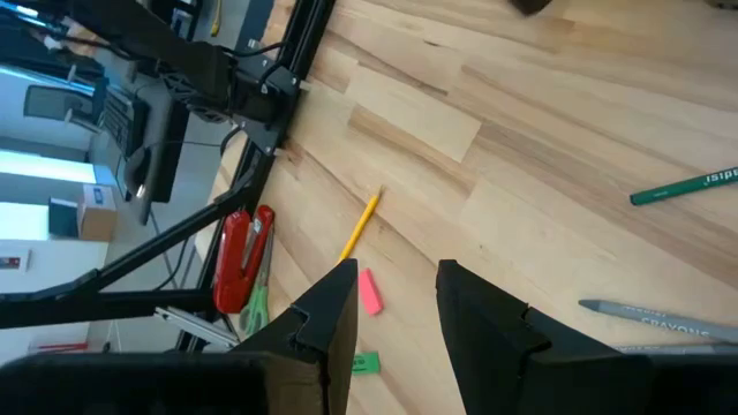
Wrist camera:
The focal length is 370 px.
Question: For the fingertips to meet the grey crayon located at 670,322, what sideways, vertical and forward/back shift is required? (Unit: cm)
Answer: Right: 17.6 cm; down: 8.8 cm; forward: 9.3 cm

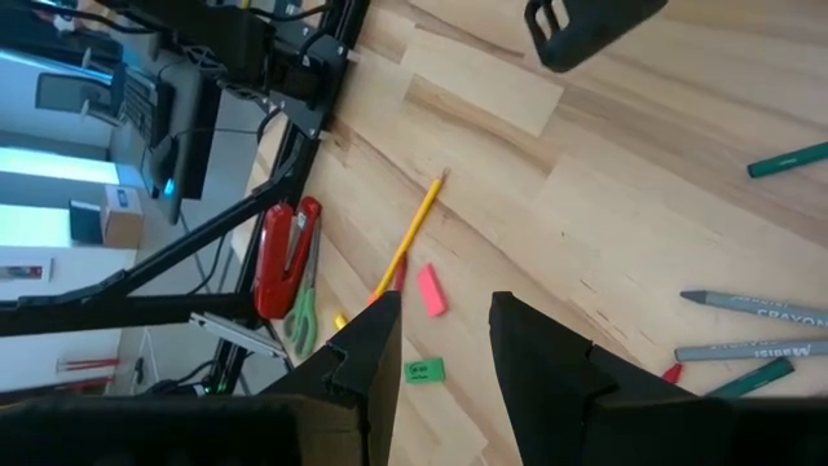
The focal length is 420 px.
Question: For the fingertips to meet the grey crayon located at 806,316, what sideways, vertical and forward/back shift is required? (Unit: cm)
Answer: Right: 19.2 cm; down: 5.7 cm; forward: 8.9 cm

